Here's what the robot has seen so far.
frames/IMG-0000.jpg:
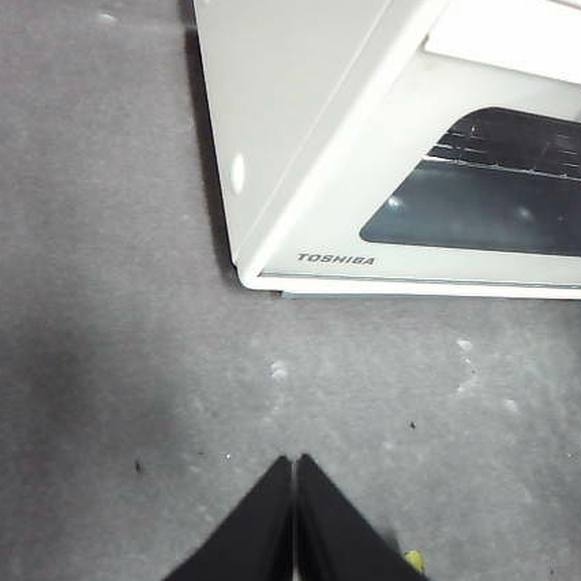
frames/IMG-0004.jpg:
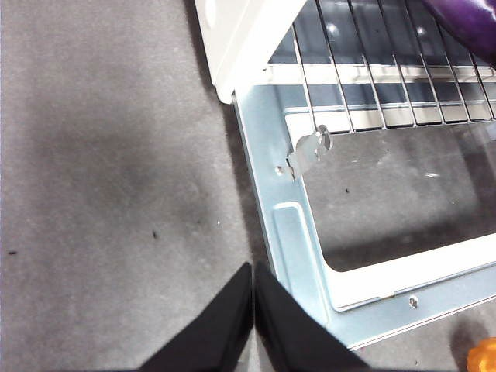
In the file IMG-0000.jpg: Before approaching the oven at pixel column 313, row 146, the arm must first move 5 millimeters to the right and 52 millimeters up.
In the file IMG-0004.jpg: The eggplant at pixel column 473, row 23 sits 253 millimeters from the gripper's fingertips.
